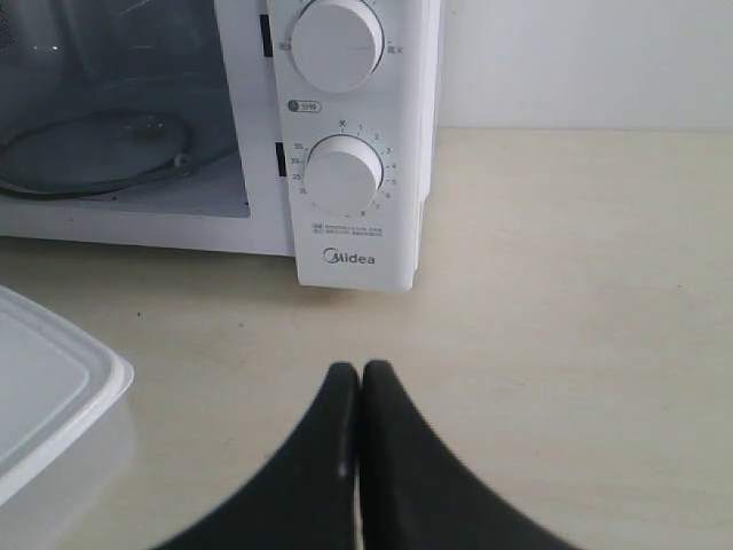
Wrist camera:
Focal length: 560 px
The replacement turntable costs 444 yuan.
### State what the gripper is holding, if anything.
nothing

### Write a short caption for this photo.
A robot gripper faces a white microwave on a pale tabletop, with a white container at the left.

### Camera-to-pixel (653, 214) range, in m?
Approximately 0.490 m

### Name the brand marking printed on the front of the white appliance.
Midea

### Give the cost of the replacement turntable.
444 yuan

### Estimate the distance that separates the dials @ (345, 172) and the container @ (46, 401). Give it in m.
Approximately 0.190 m

